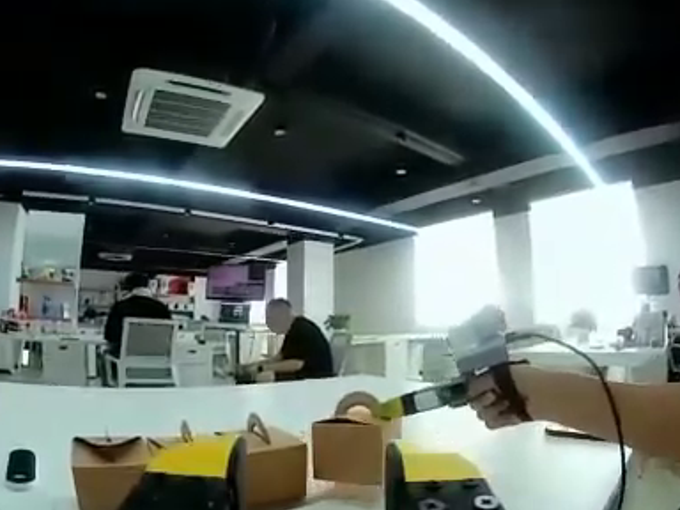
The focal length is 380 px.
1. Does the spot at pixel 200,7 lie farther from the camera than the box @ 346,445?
Yes
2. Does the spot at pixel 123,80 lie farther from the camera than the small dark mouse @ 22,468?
Yes
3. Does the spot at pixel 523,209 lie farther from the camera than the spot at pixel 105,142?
Yes
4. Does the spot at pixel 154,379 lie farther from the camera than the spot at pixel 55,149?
No
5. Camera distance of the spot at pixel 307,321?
2.88m
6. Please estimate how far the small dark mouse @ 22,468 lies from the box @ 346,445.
0.47m
